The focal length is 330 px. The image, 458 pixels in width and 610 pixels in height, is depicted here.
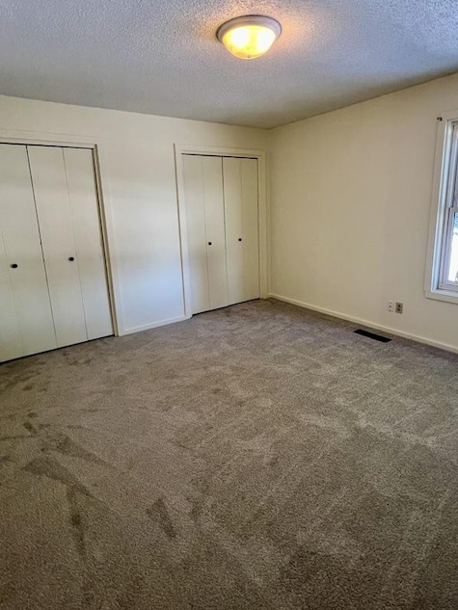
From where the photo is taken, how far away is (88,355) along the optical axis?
325cm

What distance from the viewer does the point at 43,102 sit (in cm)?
280

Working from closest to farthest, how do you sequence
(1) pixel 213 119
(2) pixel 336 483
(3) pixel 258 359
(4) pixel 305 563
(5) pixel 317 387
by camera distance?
(4) pixel 305 563, (2) pixel 336 483, (5) pixel 317 387, (3) pixel 258 359, (1) pixel 213 119

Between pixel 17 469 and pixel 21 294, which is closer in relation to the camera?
pixel 17 469

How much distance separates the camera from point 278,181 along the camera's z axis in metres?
4.29

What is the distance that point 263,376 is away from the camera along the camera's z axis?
2.72 meters

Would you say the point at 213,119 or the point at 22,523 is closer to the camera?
the point at 22,523

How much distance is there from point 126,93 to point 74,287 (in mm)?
1928

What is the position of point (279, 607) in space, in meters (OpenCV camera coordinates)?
(0.18, 1.04, 1.25)

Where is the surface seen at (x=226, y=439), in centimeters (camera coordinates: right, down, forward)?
(-2, 79, 204)

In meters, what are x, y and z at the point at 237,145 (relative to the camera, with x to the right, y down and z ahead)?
(0.11, -2.09, 4.01)

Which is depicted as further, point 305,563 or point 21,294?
point 21,294

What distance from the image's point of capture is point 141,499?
5.54 ft

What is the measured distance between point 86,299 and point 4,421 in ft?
4.72

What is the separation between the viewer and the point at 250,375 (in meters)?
2.74

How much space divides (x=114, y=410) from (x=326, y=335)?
212 centimetres

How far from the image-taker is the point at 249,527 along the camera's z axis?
1.52 metres

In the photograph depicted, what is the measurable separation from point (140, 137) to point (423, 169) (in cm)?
281

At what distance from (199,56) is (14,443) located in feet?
8.96

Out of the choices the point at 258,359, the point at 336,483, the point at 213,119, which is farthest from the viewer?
the point at 213,119

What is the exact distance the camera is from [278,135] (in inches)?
162

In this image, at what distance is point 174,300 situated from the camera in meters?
4.00

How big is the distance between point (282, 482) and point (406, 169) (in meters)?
2.84
